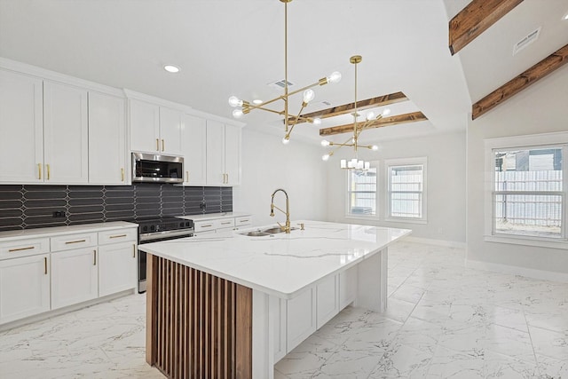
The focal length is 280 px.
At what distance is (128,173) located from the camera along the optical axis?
350cm

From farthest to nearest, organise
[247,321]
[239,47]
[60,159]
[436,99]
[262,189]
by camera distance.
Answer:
1. [262,189]
2. [436,99]
3. [60,159]
4. [239,47]
5. [247,321]

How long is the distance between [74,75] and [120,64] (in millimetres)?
696

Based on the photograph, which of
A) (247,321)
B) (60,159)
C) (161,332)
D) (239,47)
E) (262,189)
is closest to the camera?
(247,321)

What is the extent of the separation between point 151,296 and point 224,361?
813 millimetres

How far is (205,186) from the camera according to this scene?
4.78 m

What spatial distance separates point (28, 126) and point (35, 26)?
115 centimetres

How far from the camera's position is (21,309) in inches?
102

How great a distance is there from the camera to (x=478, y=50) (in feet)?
9.31

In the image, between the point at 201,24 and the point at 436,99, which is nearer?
the point at 201,24

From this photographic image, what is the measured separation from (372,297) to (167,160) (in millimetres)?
3140

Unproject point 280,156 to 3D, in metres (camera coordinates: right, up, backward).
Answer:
(-0.09, 0.76, -6.36)

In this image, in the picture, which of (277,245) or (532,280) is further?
(532,280)

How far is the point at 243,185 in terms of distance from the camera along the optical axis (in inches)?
216

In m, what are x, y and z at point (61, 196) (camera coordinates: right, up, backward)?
(-2.62, -0.08, -3.25)

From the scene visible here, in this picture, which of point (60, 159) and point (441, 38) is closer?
point (441, 38)

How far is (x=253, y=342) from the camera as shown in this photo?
1.46 m

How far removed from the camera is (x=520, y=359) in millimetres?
2137

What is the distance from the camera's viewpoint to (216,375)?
62.8 inches

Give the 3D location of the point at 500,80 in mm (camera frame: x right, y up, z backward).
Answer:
(2981, 1500, -3789)

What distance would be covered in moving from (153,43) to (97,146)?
5.29 feet

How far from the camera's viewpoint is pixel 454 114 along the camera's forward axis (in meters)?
4.54

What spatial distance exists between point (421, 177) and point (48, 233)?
21.6ft
